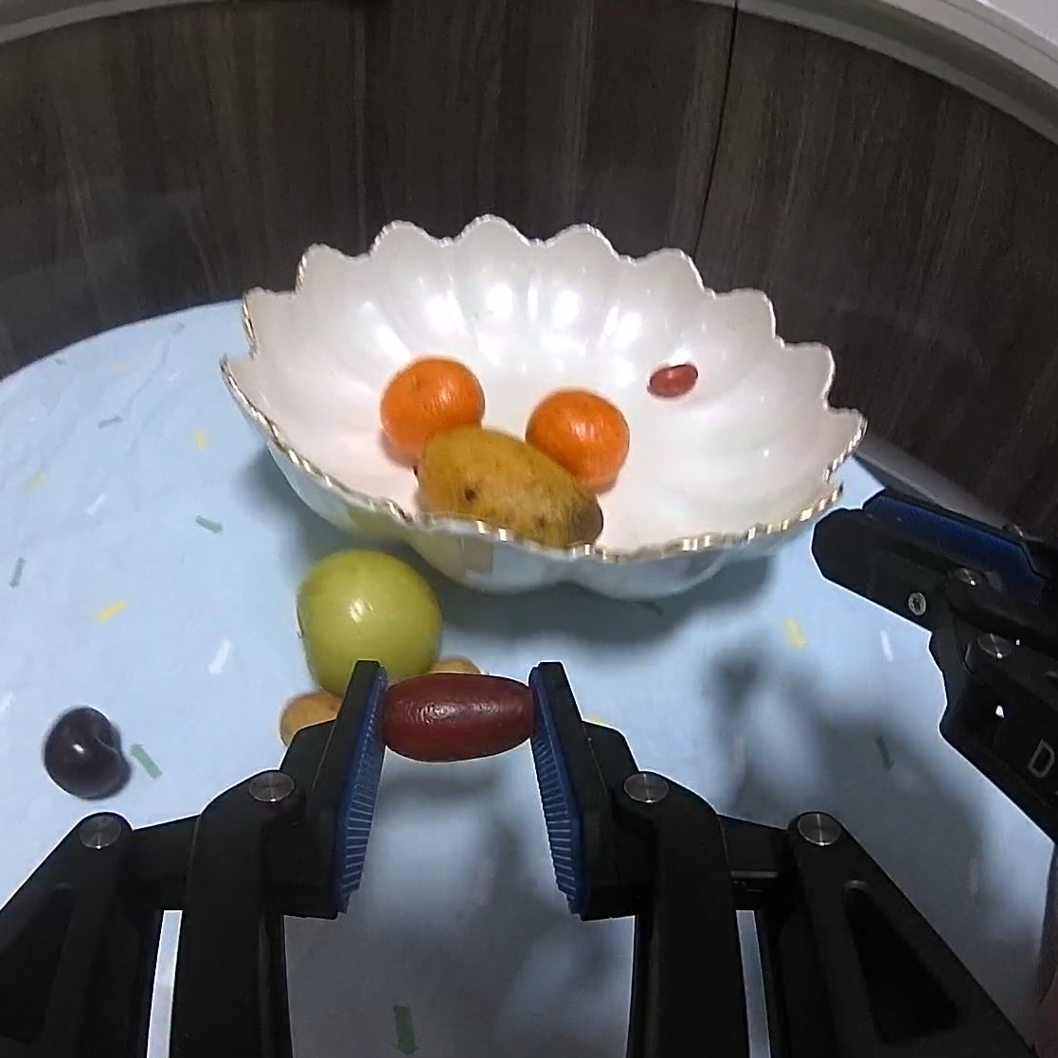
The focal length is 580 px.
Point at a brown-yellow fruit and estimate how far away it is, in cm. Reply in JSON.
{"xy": [509, 486], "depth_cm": 20.4}
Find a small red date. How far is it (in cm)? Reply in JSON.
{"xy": [672, 380], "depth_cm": 30.6}
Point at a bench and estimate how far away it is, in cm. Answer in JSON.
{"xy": [20, 550], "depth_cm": 22.1}
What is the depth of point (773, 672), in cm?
19.7
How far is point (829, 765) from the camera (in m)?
0.168
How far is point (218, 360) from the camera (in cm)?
34.1
